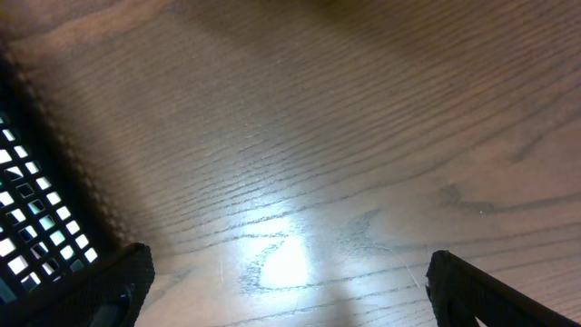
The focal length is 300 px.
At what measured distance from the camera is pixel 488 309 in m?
0.068

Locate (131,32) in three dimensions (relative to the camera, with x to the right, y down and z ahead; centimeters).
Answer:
(-10.4, -8.6, 19.4)

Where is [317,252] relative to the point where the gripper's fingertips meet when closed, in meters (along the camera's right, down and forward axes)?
(0.024, 0.037, 0.139)

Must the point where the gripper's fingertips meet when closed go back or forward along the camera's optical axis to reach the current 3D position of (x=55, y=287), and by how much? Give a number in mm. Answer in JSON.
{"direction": "back", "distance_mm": 29}

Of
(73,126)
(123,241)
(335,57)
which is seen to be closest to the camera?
(335,57)

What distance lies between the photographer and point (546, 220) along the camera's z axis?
0.217 meters

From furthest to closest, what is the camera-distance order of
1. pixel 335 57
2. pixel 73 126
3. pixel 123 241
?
pixel 123 241 → pixel 73 126 → pixel 335 57

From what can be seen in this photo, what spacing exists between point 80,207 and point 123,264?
0.181 meters

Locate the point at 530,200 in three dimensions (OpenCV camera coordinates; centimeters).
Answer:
(17.8, 2.8, 21.3)

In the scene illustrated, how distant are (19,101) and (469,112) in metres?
0.316

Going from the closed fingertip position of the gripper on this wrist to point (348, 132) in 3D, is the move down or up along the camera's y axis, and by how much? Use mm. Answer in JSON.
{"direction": "up", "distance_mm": 56}

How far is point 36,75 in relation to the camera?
20.5 centimetres

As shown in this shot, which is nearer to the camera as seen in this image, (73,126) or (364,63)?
(364,63)

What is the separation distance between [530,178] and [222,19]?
0.788 feet

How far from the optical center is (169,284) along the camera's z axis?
0.250 meters

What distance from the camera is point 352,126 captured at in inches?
8.07

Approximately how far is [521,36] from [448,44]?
0.045 metres

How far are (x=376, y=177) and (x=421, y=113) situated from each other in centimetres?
5.4

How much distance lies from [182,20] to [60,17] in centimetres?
8.3

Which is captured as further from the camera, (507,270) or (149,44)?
(507,270)

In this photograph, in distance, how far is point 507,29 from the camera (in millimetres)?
183

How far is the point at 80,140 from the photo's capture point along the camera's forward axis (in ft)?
0.713

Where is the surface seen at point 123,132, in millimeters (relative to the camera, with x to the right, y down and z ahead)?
(-120, -22, 214)

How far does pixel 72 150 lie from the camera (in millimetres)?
219

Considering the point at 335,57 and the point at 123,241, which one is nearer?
the point at 335,57

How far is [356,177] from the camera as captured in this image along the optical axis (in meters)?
0.215

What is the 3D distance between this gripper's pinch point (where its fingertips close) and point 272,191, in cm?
12.8
